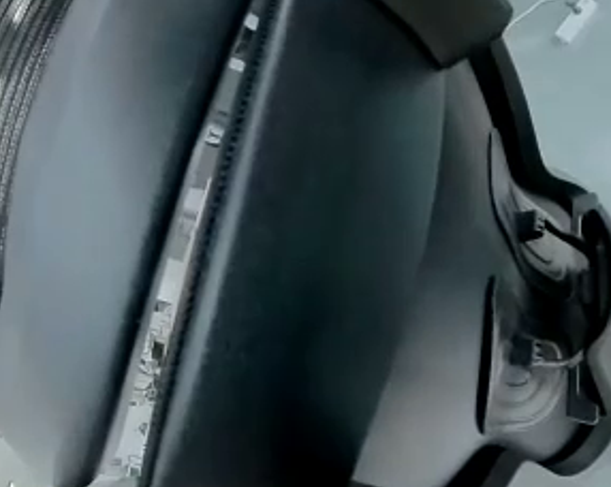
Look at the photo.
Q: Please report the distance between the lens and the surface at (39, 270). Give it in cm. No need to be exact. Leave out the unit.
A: 7
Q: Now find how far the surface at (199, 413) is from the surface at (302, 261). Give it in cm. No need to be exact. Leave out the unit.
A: 4
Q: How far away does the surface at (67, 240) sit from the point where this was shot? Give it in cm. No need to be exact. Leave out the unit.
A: 7
